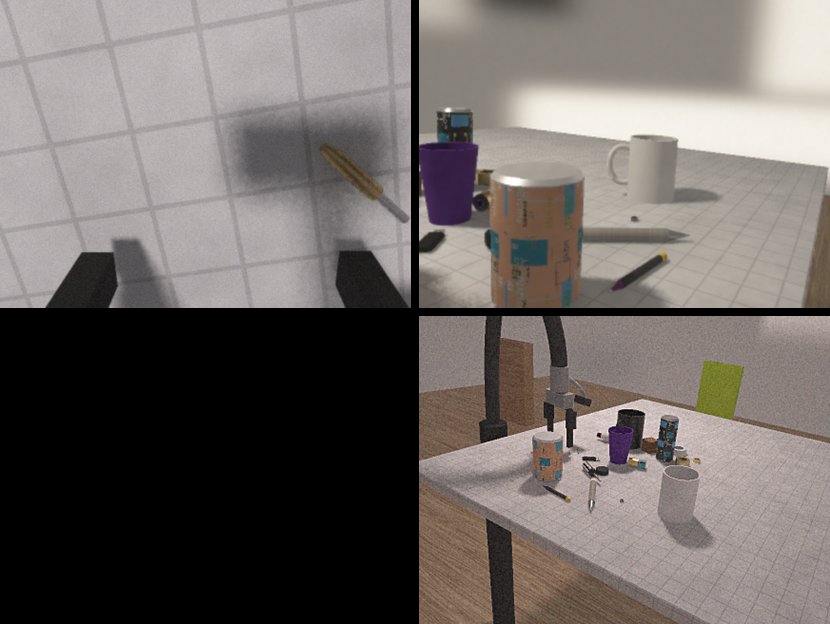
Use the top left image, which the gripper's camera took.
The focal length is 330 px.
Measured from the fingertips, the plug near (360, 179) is 6.1 centimetres away.
